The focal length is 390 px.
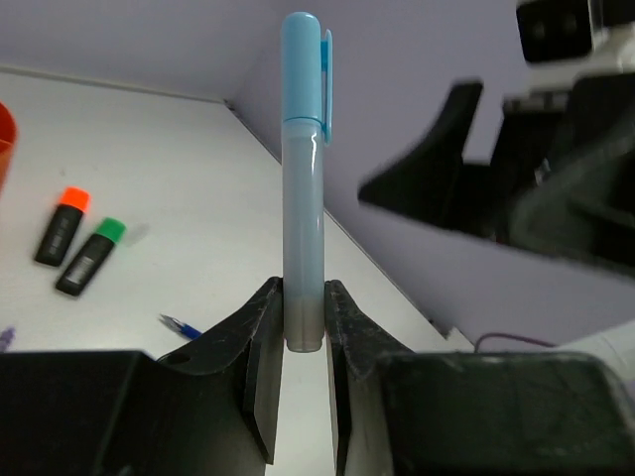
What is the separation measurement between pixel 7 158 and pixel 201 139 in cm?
42.3

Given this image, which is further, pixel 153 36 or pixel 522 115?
pixel 153 36

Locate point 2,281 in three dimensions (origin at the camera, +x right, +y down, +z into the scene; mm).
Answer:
(-273, 32, 330)

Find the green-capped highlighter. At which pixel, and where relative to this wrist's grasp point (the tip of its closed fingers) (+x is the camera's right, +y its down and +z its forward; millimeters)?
(89, 256), offset (-223, -4, 233)

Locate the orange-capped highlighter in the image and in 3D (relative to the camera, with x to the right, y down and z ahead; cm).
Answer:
[62, 227], at (-25.9, -1.6, 38.5)

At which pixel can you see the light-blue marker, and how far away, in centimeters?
(303, 178), 13.0 centimeters

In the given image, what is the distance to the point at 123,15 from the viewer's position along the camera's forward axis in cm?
61.2

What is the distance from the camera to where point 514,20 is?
2.080 ft

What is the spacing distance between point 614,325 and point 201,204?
71.8 centimetres

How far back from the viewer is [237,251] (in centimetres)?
55.4

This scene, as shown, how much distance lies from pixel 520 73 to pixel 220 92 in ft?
2.046

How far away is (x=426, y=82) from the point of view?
72.4cm

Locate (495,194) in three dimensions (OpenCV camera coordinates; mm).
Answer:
(106, -30, 234)

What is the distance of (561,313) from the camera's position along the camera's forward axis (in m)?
0.700

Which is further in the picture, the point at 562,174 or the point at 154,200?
the point at 154,200

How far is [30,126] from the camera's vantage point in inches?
18.72

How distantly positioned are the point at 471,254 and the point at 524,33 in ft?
1.859

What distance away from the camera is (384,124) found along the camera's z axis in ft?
2.557

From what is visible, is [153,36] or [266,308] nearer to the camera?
[266,308]

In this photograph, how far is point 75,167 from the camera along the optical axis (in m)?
0.475
